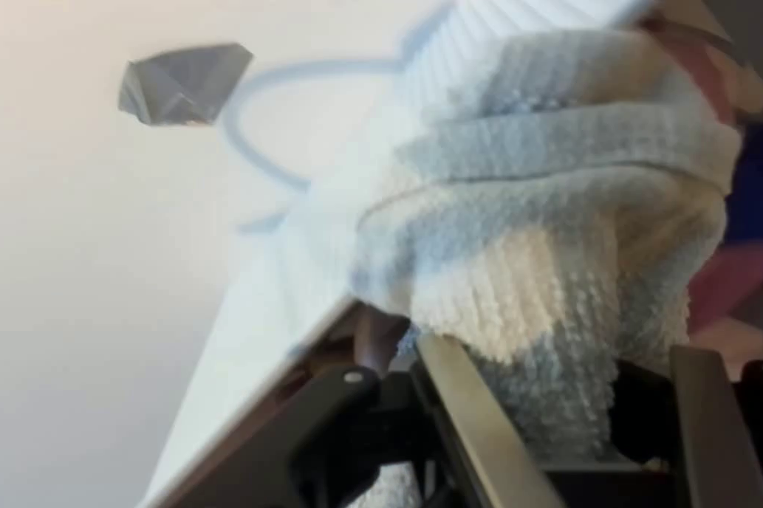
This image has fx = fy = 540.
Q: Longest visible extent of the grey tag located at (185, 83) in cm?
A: close to 6.2 cm
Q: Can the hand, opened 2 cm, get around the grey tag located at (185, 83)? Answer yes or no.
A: no
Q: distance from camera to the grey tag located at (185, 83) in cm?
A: I'd estimate 28.6 cm.
